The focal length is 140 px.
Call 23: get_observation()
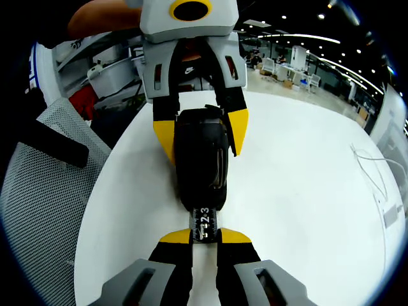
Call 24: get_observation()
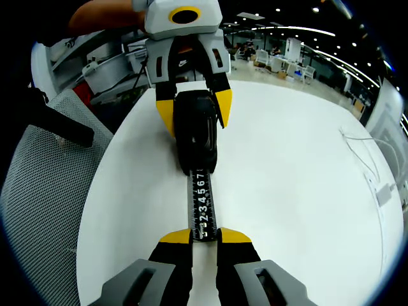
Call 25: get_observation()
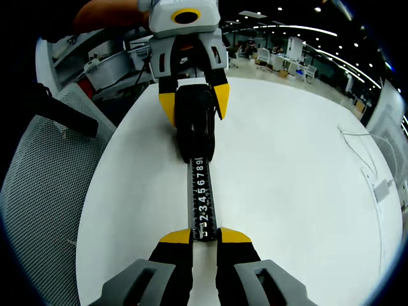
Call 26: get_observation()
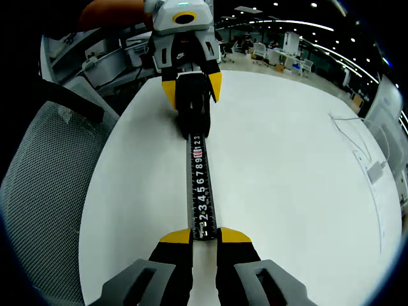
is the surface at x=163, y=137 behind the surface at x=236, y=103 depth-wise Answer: no
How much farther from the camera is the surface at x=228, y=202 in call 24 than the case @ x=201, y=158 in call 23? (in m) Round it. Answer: 0.03 m
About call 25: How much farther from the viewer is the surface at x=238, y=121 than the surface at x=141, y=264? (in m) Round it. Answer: 0.17 m
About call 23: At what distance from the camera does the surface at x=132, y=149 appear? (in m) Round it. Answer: 0.21 m
